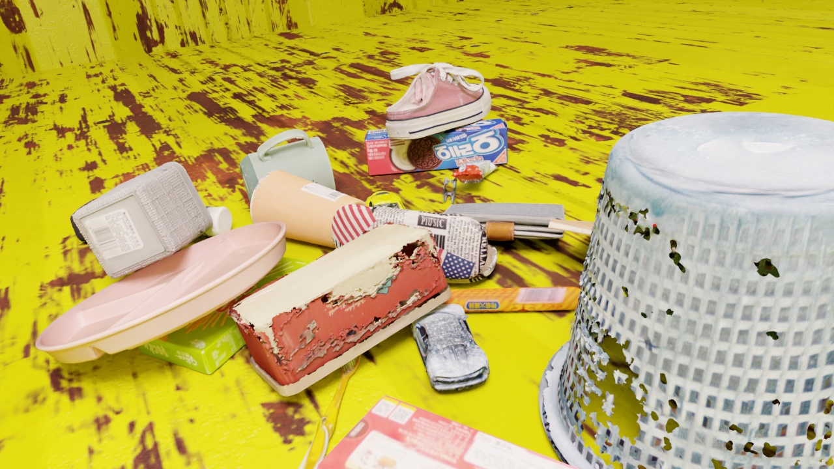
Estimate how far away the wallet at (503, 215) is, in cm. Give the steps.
Edge pixels: (443, 213), (564, 216)
Real span ≈ 13.2 cm
Span in the image = √((564 - 443)² + (216 - 213)²) = 121 px
Focal length ≈ 600 px
Distance = focal length × real span / span in the image = 600 × 13.2 / 121 = 65.5 cm
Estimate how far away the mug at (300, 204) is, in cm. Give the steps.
Edge pixels: (272, 171), (363, 205)
Real span ≈ 11.2 cm
Span in the image = √((363 - 272)² + (205 - 171)²) = 97 px
Distance = focal length × real span / span in the image = 600 × 11.2 / 97 = 69.3 cm
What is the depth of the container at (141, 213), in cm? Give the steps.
Edge pixels: (79, 239), (191, 180)
Real span ≈ 13.6 cm
Span in the image = √((191 - 79)² + (239 - 180)²) = 127 px
Distance = focal length × real span / span in the image = 600 × 13.6 / 127 = 64.3 cm
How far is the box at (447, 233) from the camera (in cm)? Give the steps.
Edge pixels: (331, 233), (496, 254)
Real span ≈ 16.5 cm
Span in the image = √((496 - 331)² + (254 - 233)²) = 166 px
Distance = focal length × real span / span in the image = 600 × 16.5 / 166 = 59.6 cm
